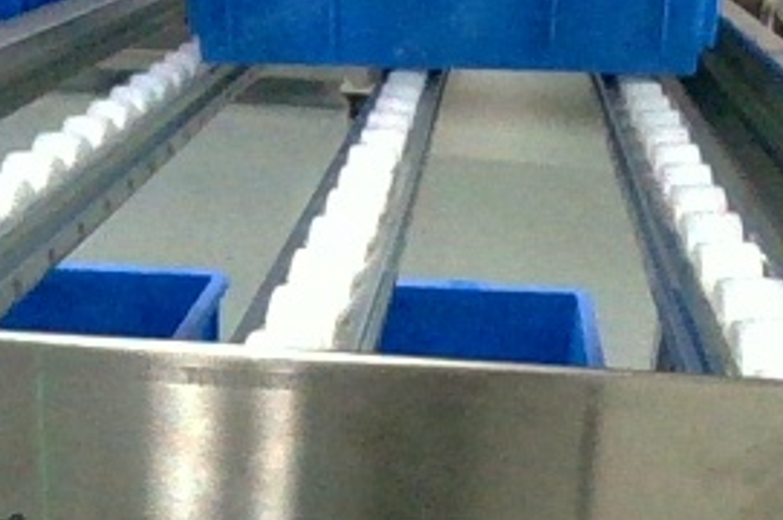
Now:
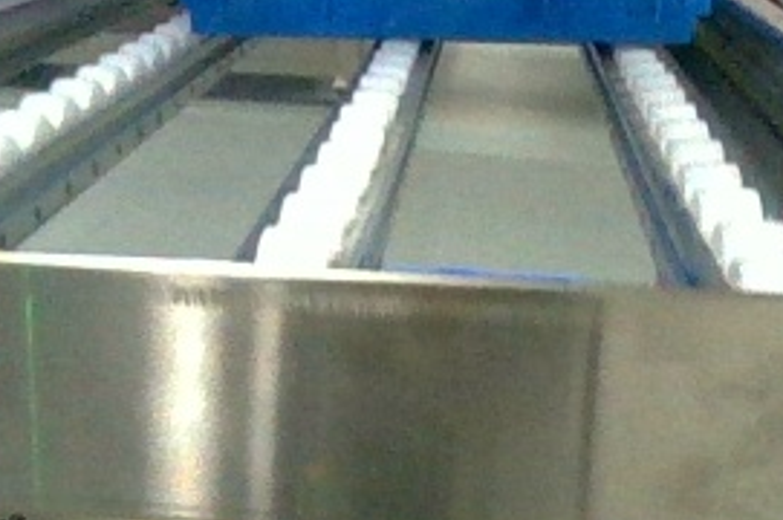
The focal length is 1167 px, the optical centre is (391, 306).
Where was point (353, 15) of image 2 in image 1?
[361, 46]
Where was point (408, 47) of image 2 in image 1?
[415, 78]
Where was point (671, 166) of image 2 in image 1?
[674, 212]
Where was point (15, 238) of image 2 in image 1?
[30, 283]
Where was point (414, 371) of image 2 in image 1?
[417, 448]
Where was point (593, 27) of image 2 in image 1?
[599, 60]
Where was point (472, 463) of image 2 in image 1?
out of view
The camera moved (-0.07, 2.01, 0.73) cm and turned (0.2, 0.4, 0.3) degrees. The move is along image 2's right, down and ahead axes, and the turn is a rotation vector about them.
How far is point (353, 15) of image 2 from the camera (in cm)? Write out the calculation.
Same point in image 1: (361, 46)
Lens distortion: small
Without the rotation = (361, 46) rotated by (-0.2, -0.4, -0.3) degrees = (352, 50)
Disparity in y = 50 - 15 = 35 px
Pixels from centre = 50 - 306 = -256 px
Depth = (focal length * move down - pixels from centre * move ahead) / disparity = (1167 * 2.01 - (-256) * 0.73) / 35 = (2345.67 - (-186.88)) / 35 = 2532.55 / 35 = 72.4 cm
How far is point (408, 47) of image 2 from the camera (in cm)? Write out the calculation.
Same point in image 1: (415, 78)
Lens distortion: small
Without the rotation = (415, 78) rotated by (-0.2, -0.4, -0.3) degrees = (406, 82)
Disparity in y = 82 - 47 = 35 px
Pixels from centre = 82 - 306 = -224 px
Depth = (focal length * move down - pixels from centre * move ahead) / disparity = (1167 * 2.01 - (-224) * 0.73) / 35 = (2345.67 - (-163.52)) / 35 = 2509.19 / 35 = 71.7 cm
